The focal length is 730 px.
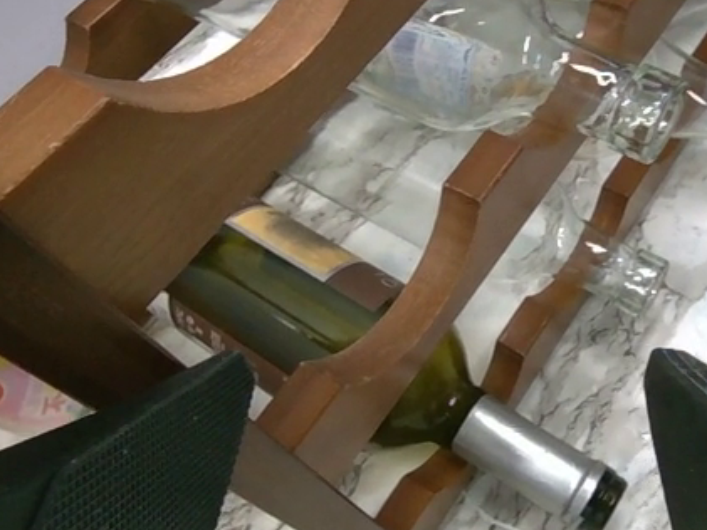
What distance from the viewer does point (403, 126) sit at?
1.490ft

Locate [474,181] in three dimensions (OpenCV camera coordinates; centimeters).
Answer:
(3.8, -2.6, 22.3)

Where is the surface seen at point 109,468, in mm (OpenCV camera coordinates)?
(-30, 26, 98)

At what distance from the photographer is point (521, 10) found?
9.54 inches

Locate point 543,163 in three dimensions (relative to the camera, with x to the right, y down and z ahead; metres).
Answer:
(0.064, -0.034, 0.236)

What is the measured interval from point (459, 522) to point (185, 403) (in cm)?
22.9

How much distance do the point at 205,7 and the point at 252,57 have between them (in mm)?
209

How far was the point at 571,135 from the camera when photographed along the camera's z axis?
24.2cm

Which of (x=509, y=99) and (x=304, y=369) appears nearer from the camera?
(x=304, y=369)

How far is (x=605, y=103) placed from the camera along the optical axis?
0.231 m

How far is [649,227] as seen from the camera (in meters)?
0.365

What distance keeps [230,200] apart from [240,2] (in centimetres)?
20.8

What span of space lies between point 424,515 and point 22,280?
0.225 m

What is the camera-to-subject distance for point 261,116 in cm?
13.7

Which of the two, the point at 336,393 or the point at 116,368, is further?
the point at 336,393

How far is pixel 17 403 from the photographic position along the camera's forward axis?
1.243 feet

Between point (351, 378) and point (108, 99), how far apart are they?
12.0 centimetres

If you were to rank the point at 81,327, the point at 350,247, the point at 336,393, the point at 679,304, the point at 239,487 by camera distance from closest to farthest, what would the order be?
the point at 81,327 → the point at 239,487 → the point at 336,393 → the point at 679,304 → the point at 350,247

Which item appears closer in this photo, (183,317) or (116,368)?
(116,368)

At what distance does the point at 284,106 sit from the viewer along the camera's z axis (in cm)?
14.1

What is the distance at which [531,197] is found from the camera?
0.238m

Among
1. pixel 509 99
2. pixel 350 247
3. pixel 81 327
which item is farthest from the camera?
pixel 350 247
